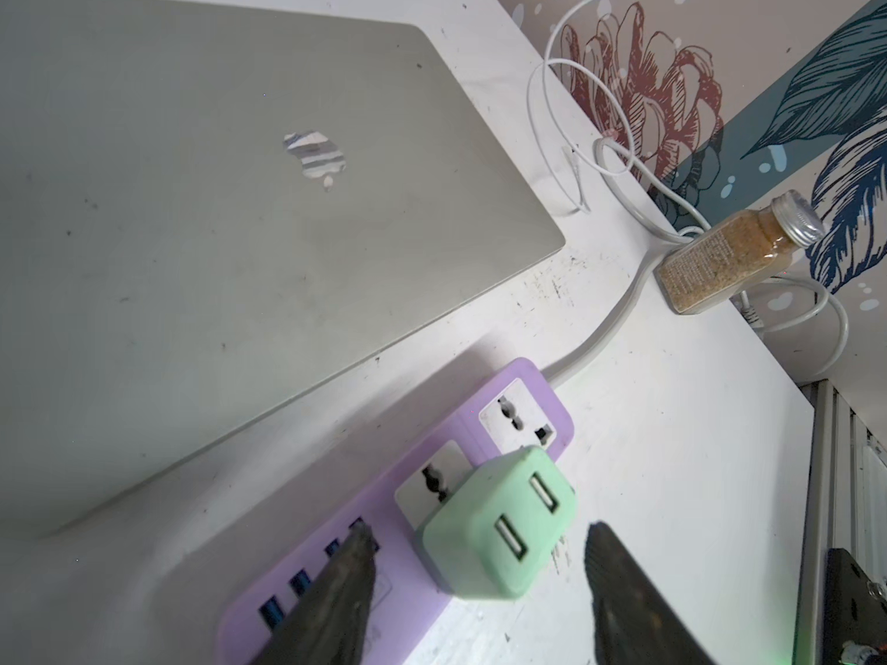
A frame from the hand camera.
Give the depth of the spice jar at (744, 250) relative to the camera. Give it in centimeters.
30.8 centimeters.
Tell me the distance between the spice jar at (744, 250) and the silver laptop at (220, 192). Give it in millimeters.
Roughly 352 millimeters in a straight line.
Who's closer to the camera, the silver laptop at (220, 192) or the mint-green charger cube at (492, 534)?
The mint-green charger cube is the nearer one.
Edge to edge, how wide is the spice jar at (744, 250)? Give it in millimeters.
Best guess: 54 millimeters.
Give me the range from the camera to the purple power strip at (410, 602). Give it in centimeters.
Roughly 13.3 centimeters from the viewpoint.
